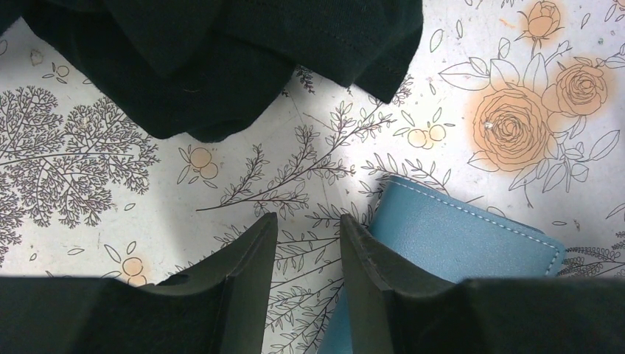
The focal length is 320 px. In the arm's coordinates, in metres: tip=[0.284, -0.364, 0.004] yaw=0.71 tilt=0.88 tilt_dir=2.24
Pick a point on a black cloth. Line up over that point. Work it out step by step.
Black cloth: pixel (146, 40)
Where the gripper would land: (309, 219)
Offset right in the image ~ -0.045 m
Offset up in the image ~ 0.053 m
Image right, in the arm's axes = (cos(yaw), sin(yaw)) = (cos(0.71), sin(0.71)) = (0.758, 0.652)
Image up, in the arm's axes = (-sin(yaw), cos(yaw)) = (-0.652, 0.758)
Move = offset right * image right + offset up * image up = -0.045 * (0.758, 0.652) + 0.053 * (-0.652, 0.758) = (-0.069, 0.011) m
Goal = tip + move = (0.284, -0.364) + (-0.069, 0.011) = (0.215, -0.353) m
Length of the move = sqrt((-0.069)**2 + 0.011**2) = 0.070 m
Lined up before the move (within 0.02 m)? 0.070 >= 0.02, so no
